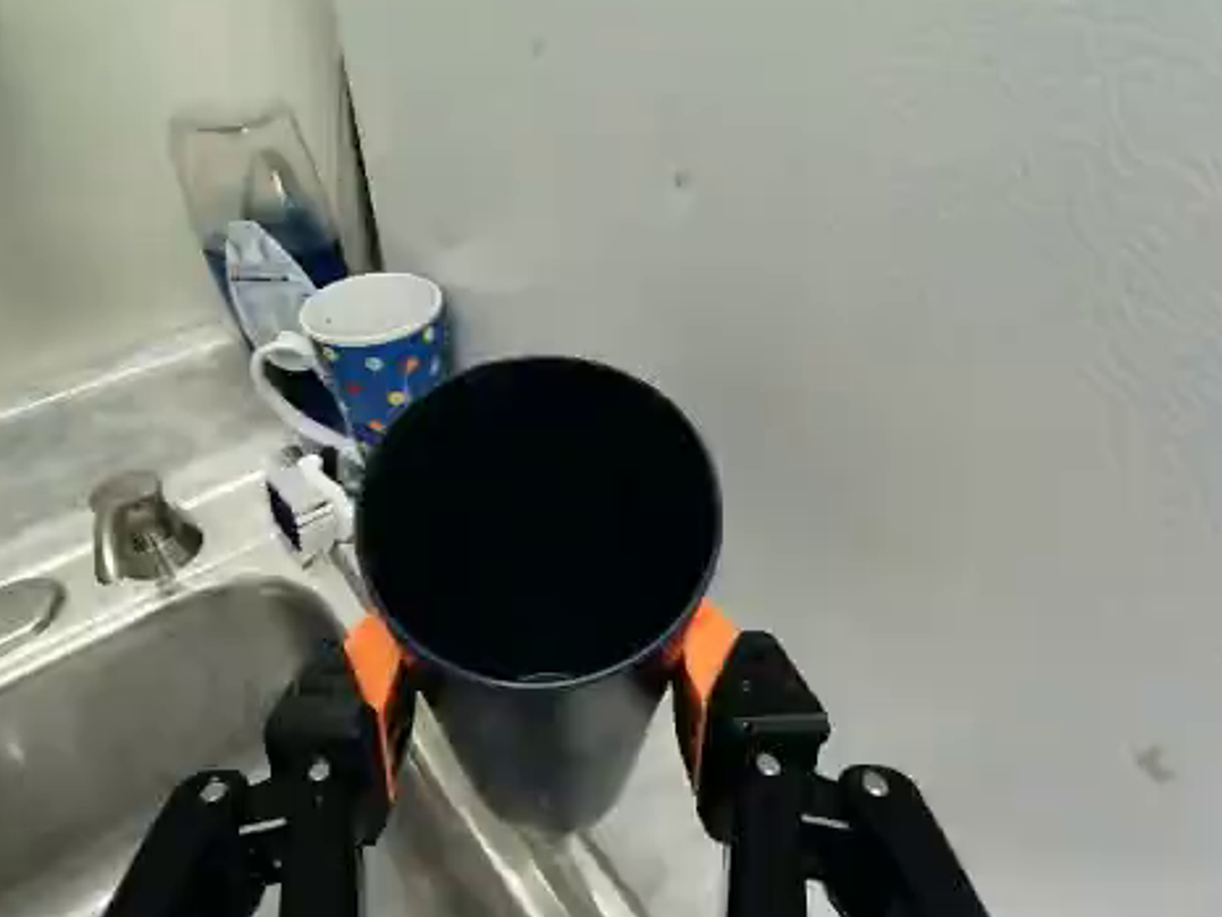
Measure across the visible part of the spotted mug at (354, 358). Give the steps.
True span ≈ 14.0 cm
Edges: (290, 423), (431, 281)
Span in pixels = sqrt((431 - 290)^2 + (423 - 281)^2) = 200 px
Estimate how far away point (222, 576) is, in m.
0.422
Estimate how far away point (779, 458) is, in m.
0.231
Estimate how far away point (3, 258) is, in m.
0.382
